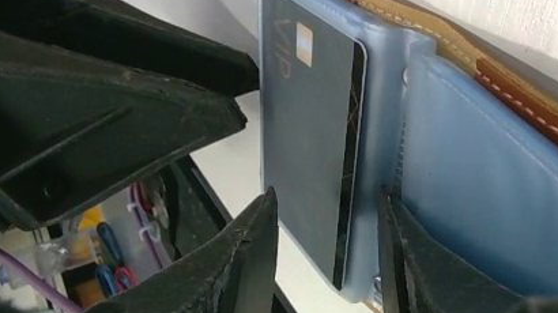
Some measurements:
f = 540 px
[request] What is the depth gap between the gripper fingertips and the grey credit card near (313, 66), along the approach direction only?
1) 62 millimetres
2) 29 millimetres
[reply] 2)
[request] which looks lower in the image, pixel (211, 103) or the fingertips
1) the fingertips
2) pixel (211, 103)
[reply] 1)
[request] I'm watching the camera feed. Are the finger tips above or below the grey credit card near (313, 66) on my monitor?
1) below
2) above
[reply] 1)
